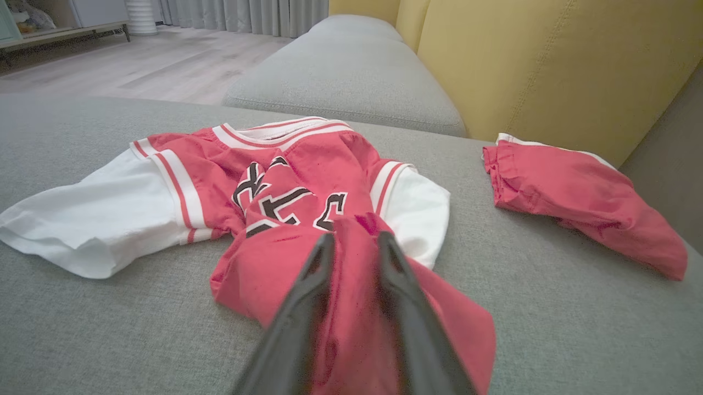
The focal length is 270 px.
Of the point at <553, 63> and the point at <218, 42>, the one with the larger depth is the point at <218, 42>.
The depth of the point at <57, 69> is one hundred sixty-two centimetres.
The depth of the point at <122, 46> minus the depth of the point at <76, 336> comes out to two hundred centimetres.
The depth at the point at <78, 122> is thirty-one centimetres.
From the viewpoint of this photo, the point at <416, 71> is eighty-two centimetres away.
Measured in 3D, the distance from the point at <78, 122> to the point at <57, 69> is two hundred twenty centimetres.
